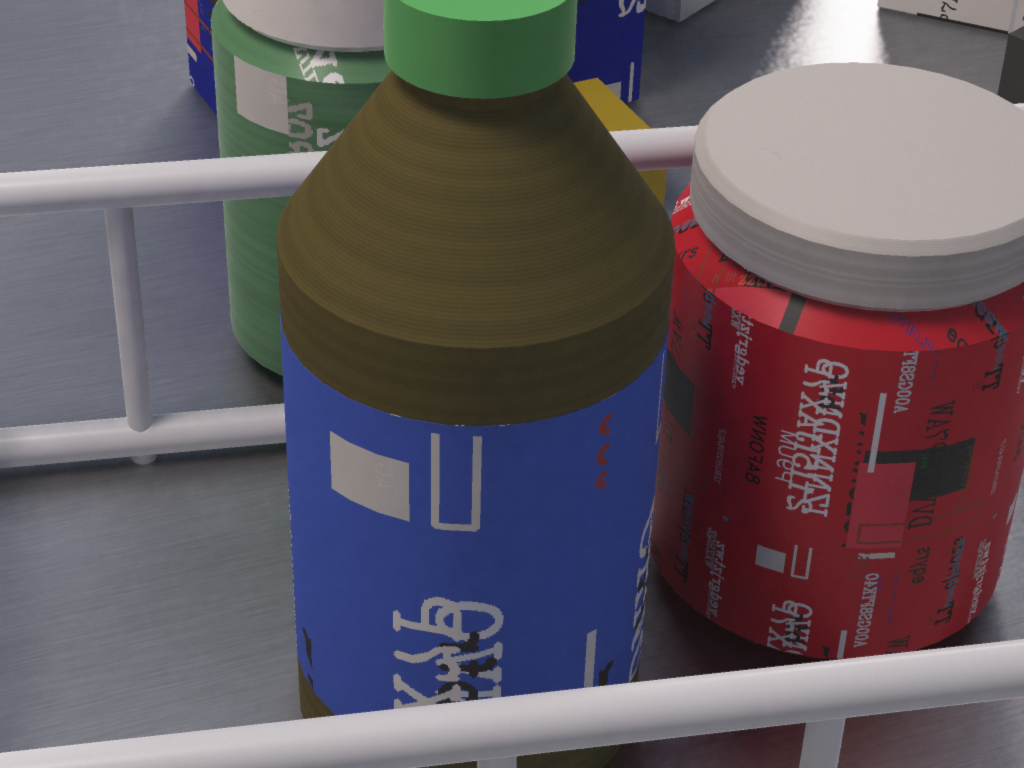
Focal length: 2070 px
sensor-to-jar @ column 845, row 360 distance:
36.8 cm
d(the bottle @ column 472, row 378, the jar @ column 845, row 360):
7.9 cm
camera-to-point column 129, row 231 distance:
42.7 cm
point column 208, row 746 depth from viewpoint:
29.4 cm
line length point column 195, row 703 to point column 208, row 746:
11.2 cm
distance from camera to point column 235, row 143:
45.3 cm
